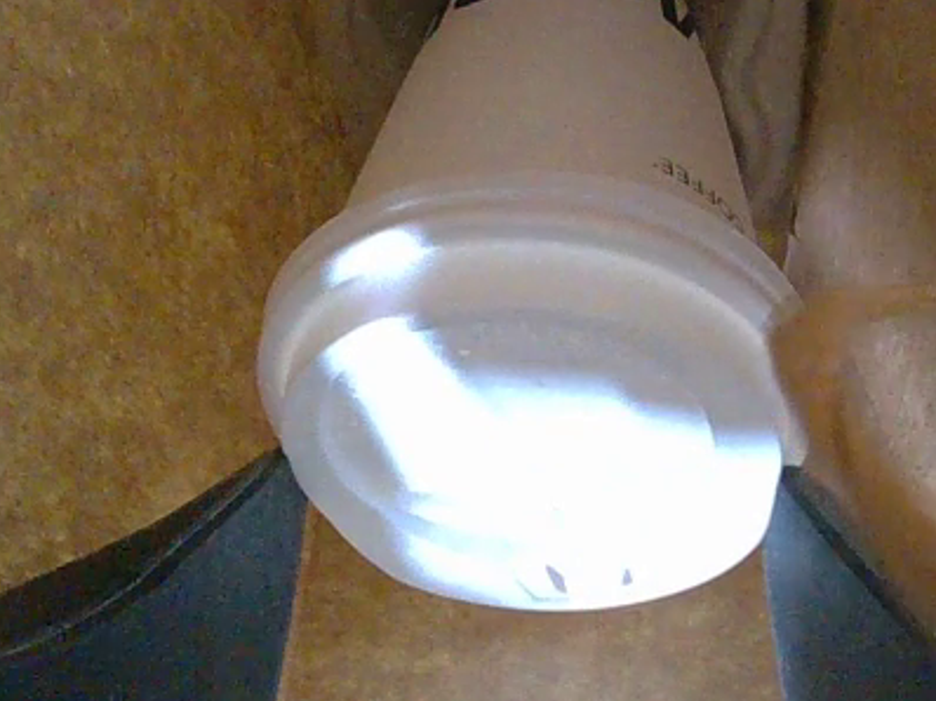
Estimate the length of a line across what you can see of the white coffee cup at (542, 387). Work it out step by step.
Actual size ≈ 10.8 cm
Opposite edges: (419, 54), (622, 603)
Size in pixels = √((622 - 419)² + (603 - 54)²) = 585 px
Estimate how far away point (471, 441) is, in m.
0.138
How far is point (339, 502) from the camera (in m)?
0.149
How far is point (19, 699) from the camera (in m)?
0.067
